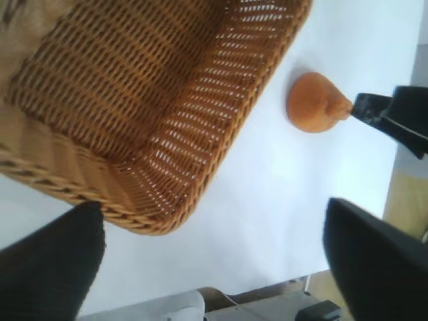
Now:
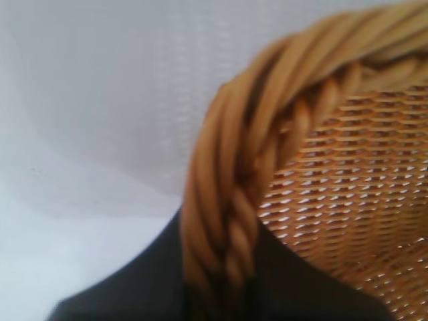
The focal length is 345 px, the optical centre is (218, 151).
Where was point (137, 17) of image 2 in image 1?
out of view
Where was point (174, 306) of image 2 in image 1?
on the gripper
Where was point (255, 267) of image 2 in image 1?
on the gripper
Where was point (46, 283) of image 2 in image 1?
out of view
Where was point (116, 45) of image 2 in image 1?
out of view
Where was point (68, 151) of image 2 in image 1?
out of view
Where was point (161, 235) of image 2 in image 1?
on the gripper
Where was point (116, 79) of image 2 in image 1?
out of view
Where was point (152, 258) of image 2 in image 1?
on the gripper
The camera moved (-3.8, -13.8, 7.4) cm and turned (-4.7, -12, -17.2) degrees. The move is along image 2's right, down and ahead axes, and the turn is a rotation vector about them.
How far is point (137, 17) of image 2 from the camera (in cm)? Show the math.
Same point in image 1: out of view, so can't triangulate
Depth ≈ 18.2 cm
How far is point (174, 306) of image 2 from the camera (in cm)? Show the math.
Same point in image 1: it moves with the camera, so can't triangulate
Depth ≈ 5.7 cm
